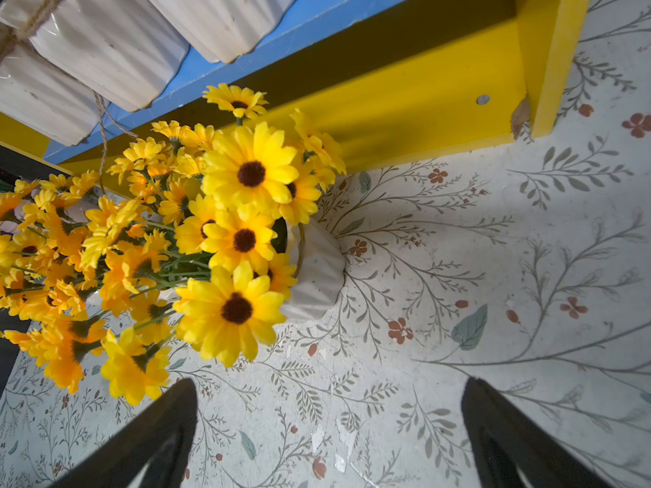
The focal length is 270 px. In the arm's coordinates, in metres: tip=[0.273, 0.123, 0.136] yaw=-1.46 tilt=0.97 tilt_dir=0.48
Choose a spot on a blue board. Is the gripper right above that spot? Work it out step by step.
Blue board: pixel (315, 19)
Going straight down, the gripper lands at: (416, 383)
Gap right in the image ≈ -0.003 m
Gap up in the image ≈ 0.170 m
Image right, in the arm's axes = (cos(yaw), sin(yaw)) = (cos(-1.46), sin(-1.46)) = (0.111, -0.994)
Image up, in the arm's axes = (-sin(yaw), cos(yaw)) = (0.994, 0.111)
Move = gap right × image right + gap up × image up = -0.003 × (0.111, -0.994) + 0.170 × (0.994, 0.111) = (0.169, 0.022) m
New position = tip + move = (0.273, 0.123) + (0.169, 0.022) = (0.442, 0.145) m
Distance to move = √(0.169² + 0.022²) = 0.170 m
Lined up (within 0.02 m)? 0.170 ≥ 0.02, so no
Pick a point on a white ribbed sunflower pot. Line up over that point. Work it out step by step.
White ribbed sunflower pot: pixel (320, 278)
Going straight down, the gripper lands at: (416, 383)
Gap right in the image ≈ -0.057 m
Gap up in the image ≈ 0.069 m
Image right, in the arm's axes = (cos(yaw), sin(yaw)) = (cos(-1.46), sin(-1.46)) = (0.111, -0.994)
Image up, in the arm's axes = (-sin(yaw), cos(yaw)) = (0.994, 0.111)
Move = gap right × image right + gap up × image up = -0.057 × (0.111, -0.994) + 0.069 × (0.994, 0.111) = (0.062, 0.064) m
New position = tip + move = (0.273, 0.123) + (0.062, 0.064) = (0.335, 0.187) m
Distance to move = √(0.062² + 0.064²) = 0.089 m
Lined up to begin with (within 0.02 m)? 0.089 ≥ 0.02, so no
